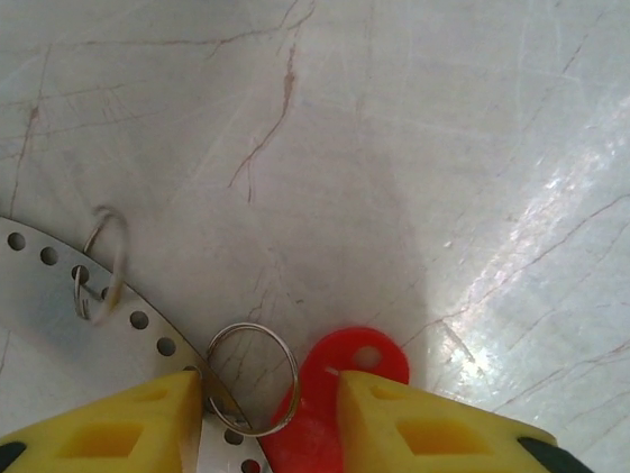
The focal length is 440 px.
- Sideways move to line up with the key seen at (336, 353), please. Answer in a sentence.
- My estimate is 1.4 cm to the right.
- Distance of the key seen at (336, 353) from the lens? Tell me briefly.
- 9.3 cm from the camera.
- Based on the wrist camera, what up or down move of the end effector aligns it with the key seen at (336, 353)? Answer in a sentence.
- The key seen at (336, 353) is 0.8 cm up.
